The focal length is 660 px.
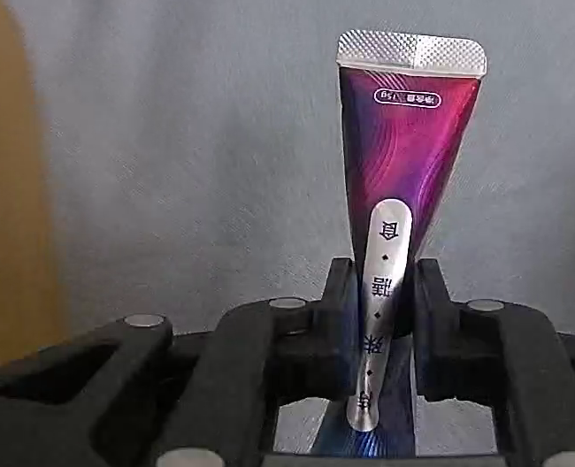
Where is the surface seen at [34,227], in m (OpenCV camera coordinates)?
(-0.100, 0.001, 0.246)

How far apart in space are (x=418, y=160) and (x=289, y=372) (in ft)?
0.187

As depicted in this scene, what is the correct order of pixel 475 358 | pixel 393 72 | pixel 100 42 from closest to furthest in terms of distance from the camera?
pixel 475 358 < pixel 393 72 < pixel 100 42

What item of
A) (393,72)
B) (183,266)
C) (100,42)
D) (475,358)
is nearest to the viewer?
(475,358)

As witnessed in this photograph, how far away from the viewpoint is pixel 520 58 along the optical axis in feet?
0.932

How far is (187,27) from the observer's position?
29.5cm

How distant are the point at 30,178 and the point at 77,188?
0.087 ft

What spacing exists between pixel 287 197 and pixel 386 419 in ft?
0.508

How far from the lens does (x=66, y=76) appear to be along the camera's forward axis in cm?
29.2

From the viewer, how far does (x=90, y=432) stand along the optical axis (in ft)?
0.232

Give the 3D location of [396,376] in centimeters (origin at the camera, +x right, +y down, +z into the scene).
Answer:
(2.1, 2.9, 13.0)

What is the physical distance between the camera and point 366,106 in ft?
0.448

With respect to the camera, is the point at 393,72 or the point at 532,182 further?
the point at 532,182

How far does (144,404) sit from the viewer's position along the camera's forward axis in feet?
0.287

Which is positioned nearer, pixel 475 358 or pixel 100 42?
pixel 475 358

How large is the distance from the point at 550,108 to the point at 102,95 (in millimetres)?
205

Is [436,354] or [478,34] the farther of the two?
[478,34]

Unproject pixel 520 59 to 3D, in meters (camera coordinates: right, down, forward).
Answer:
(0.108, -0.080, 0.284)

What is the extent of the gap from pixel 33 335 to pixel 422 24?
215 mm

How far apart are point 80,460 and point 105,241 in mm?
214

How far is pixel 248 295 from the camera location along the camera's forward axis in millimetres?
263

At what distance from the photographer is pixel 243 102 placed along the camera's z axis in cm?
28.4

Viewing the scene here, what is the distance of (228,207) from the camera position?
273 millimetres
